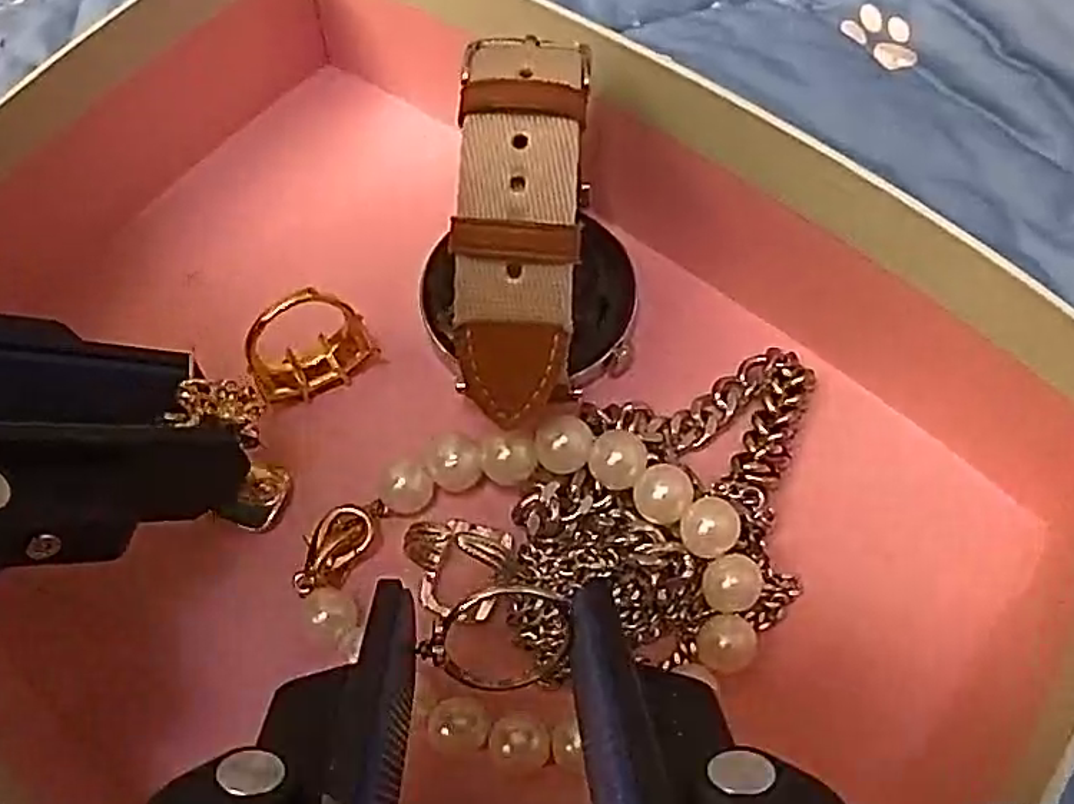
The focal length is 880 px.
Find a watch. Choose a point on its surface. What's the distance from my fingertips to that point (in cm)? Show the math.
Where the fingertips would meet: pixel (494, 619), depth ≈ 12.9 cm
Watch: pixel (526, 89), depth ≈ 11.7 cm
Ahead = object depth - fingertip depth = 11.7 - 12.9 = -1.2 cm
Right of the fingertips ≈ 0.4 cm
Down from the fingertips ≈ -7.6 cm
Total distance = sqrt(ahead^2 + right^2 + down^2) = sqrt((-1.2)^2 + 0.4^2 + (-7.6)^2) = 7.7 cm
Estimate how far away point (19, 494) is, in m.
0.102
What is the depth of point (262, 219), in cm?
18.4
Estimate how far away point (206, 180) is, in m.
0.190
